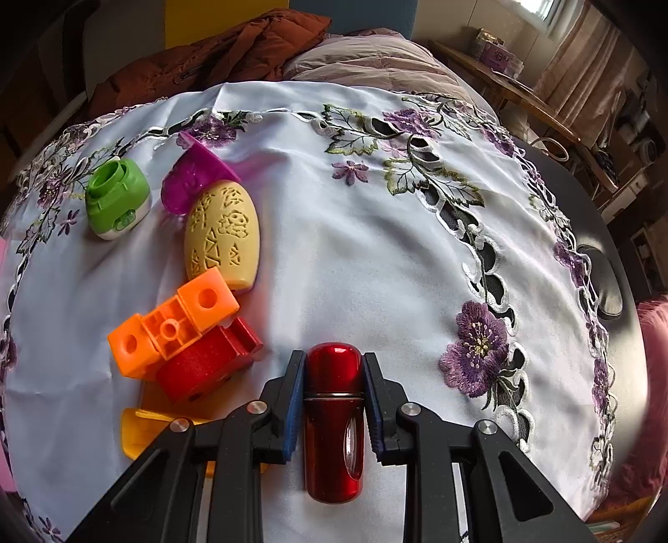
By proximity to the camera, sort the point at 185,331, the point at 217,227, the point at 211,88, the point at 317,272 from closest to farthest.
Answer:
the point at 185,331 < the point at 217,227 < the point at 317,272 < the point at 211,88

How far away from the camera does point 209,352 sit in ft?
0.29

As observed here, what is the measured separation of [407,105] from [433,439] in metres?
0.33

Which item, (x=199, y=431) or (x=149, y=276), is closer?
(x=199, y=431)

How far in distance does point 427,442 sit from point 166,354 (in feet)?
0.32

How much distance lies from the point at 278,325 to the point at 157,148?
204 millimetres

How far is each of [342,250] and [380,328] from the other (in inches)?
1.99

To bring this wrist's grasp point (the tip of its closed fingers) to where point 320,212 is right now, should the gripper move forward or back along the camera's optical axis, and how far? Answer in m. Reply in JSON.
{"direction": "forward", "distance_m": 0.027}

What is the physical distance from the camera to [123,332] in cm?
7.8

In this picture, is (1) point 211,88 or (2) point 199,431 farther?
(1) point 211,88

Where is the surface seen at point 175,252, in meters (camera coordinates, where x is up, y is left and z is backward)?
(0.024, 0.096, -0.135)

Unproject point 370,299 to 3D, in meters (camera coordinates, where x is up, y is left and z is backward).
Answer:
(-0.004, -0.021, -0.141)

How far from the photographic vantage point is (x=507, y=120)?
58.0cm

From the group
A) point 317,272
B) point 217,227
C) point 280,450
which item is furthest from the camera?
point 317,272

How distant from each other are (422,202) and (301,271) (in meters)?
0.11

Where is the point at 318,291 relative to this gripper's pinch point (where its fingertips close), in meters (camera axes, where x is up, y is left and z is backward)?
(0.037, 0.009, -0.007)

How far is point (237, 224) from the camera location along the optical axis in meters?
0.12

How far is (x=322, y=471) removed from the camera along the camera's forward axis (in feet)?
0.30

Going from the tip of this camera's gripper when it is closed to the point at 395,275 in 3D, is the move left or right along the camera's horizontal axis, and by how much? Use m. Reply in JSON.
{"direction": "right", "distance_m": 0.036}

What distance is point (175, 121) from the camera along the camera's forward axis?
18.5 centimetres

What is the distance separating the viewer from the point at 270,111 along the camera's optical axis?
20.5 cm

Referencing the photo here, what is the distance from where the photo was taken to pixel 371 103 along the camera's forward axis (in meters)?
0.23

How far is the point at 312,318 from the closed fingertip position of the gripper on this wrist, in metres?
0.03

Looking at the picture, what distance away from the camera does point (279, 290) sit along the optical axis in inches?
5.19

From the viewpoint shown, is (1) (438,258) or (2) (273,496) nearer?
(2) (273,496)

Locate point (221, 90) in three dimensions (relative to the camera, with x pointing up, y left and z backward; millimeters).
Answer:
(226, 125, -202)
